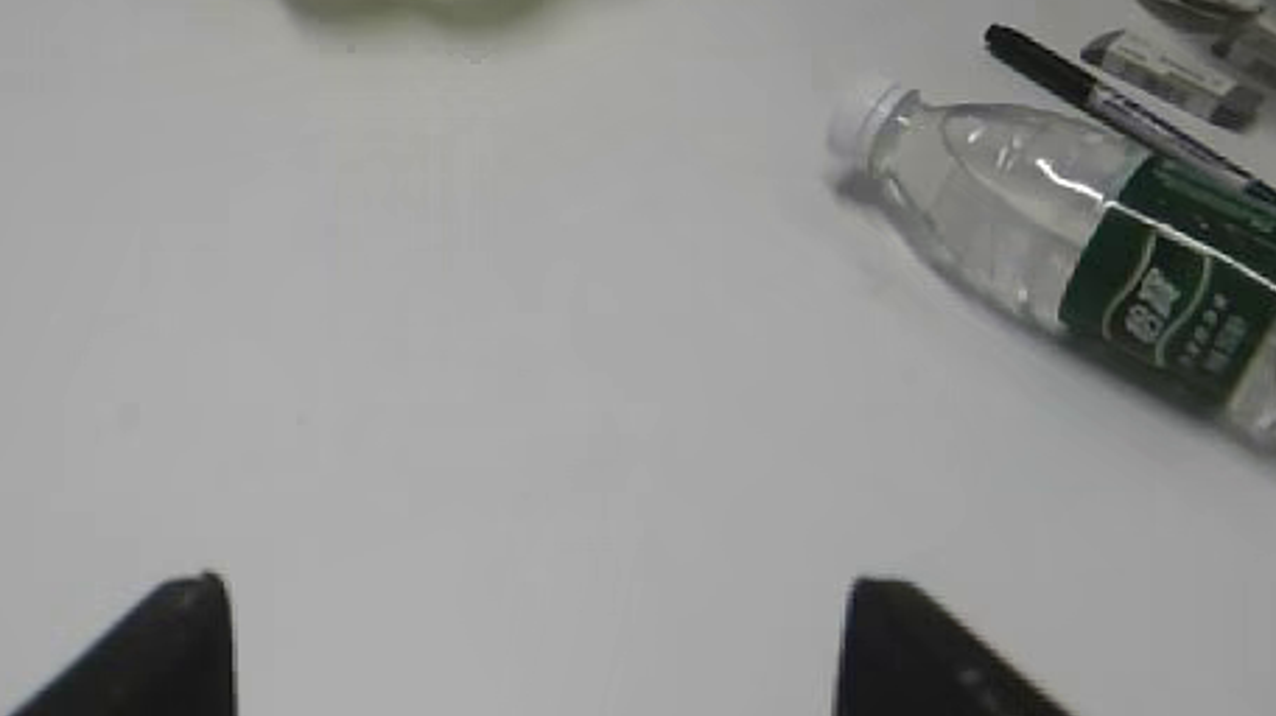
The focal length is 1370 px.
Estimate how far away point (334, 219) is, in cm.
49.7
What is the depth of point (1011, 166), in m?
0.435
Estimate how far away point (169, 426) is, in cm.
43.9
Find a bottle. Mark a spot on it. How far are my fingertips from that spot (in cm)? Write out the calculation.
Where the fingertips would meet: at (524, 671), depth ~ 12.0 cm
Bottle: at (1210, 286), depth ~ 39.6 cm
Forward = object depth - fingertip depth = 39.6 - 12.0 = 27.6 cm
Right of the fingertips ~ 20.1 cm
Down from the fingertips ~ -3.8 cm
Straight-line distance = sqrt(forward**2 + right**2 + down**2) = sqrt(27.6**2 + 20.1**2 + (-3.8)**2) = 34.4 cm
